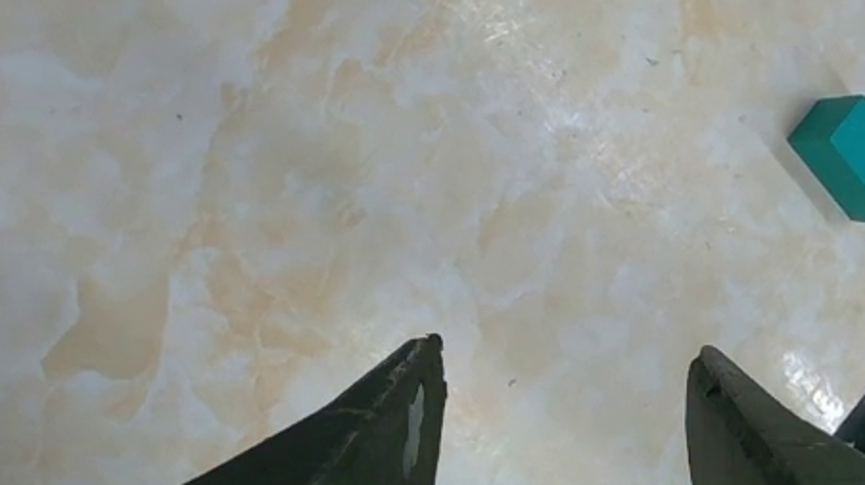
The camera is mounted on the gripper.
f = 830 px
Q: In 3D, how far are the fingertips from the teal block located at column 846, row 146 (centimeters)?
A: 21.5
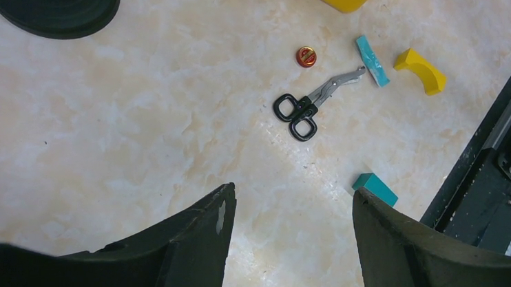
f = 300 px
Q: In 3D, how far are the fingertips from the teal block located at column 368, row 181 (centimeters)?
A: 23.8
